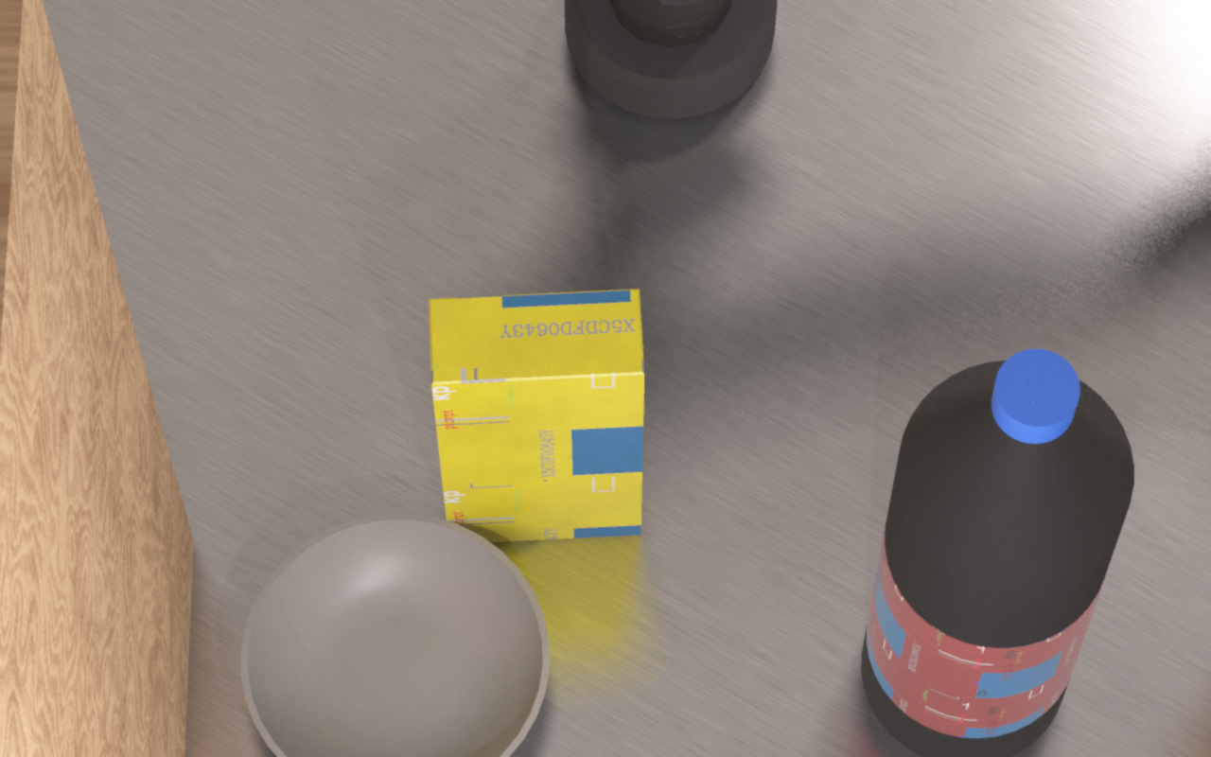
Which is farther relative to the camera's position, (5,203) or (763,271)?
(763,271)

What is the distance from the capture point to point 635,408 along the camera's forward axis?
1.554 meters

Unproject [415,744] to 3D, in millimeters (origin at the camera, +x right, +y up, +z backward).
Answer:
(-80, -155, -1648)

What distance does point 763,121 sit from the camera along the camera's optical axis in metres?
1.766

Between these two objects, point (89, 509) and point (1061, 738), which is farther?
point (1061, 738)

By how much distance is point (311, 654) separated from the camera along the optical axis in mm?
1662

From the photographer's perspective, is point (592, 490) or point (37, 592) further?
point (592, 490)

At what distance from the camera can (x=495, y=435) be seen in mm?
1574

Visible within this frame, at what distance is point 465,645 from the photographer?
1.665 metres

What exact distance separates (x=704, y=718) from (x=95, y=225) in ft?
1.366

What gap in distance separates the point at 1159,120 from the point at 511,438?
0.373m

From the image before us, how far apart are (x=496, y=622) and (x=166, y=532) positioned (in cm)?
15.7

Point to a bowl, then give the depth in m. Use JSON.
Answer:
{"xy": [395, 644], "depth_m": 1.665}

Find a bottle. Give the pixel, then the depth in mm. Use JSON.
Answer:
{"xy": [993, 555], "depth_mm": 1428}

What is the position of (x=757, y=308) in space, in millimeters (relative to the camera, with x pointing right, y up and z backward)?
(67, 31, -1730)

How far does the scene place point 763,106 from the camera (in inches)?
69.64

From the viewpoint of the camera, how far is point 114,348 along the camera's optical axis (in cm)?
141.6

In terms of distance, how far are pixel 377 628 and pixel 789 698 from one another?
179mm

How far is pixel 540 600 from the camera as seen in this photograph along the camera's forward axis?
66.03 inches
